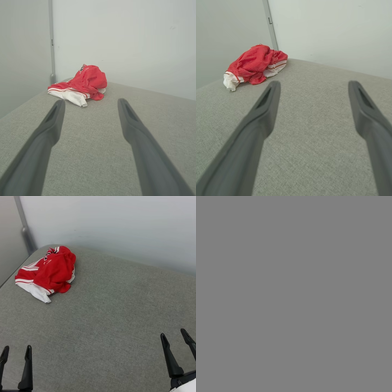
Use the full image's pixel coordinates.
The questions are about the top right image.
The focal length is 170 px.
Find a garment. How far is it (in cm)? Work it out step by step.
Position in the image: (255, 66)
Endpoints: (222, 83), (282, 51)
Size in pixels = √((282 - 222)² + (83 - 51)²) = 68 px
Real size ≈ 19.3 cm
Depth = focal length × real size / size in pixels = 170 × 19.3 / 68 = 48.2 cm
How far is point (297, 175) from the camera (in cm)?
21.8
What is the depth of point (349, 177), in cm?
20.5
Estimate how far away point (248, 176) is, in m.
0.063
